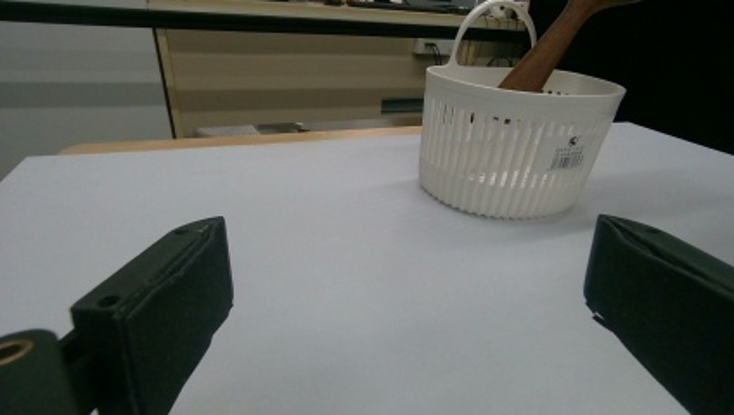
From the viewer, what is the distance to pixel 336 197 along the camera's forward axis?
31.7cm

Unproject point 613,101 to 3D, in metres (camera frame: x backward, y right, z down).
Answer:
(-0.267, 0.177, -0.077)

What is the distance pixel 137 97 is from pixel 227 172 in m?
1.107

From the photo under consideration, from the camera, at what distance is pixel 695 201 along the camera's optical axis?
13.99 inches

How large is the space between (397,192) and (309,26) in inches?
34.69

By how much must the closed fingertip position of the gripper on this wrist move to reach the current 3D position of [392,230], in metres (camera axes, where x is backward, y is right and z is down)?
(-0.164, 0.008, 0.010)

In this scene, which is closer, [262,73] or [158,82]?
[158,82]

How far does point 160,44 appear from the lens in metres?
1.182

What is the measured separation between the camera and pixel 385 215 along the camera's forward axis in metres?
0.297

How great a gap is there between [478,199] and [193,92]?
1.271m

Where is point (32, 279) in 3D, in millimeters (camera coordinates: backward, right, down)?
(-208, -187, 40)

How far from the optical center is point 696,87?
901 millimetres

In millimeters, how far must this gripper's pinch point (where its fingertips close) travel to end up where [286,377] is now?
96

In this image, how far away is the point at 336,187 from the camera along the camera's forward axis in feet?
1.099

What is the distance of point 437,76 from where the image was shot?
0.932 ft

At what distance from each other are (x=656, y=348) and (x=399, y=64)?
1574mm

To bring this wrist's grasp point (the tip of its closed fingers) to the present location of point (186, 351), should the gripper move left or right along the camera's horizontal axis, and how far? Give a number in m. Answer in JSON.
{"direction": "left", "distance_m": 0.044}

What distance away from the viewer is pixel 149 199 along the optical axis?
0.294 m

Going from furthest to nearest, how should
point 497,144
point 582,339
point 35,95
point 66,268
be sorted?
point 35,95 > point 497,144 > point 66,268 > point 582,339

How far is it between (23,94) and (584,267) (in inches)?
58.00

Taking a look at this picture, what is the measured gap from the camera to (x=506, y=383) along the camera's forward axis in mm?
169

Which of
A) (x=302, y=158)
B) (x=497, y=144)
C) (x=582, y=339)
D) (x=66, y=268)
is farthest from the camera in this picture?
(x=302, y=158)

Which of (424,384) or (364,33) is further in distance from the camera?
(364,33)

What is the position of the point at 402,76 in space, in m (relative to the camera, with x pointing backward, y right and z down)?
(-1.555, 0.144, -0.543)

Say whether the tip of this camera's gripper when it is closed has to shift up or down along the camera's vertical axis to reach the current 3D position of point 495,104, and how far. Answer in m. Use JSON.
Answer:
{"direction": "up", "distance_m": 0.078}

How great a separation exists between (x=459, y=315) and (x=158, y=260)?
0.557 feet

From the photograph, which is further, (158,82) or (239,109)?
(239,109)
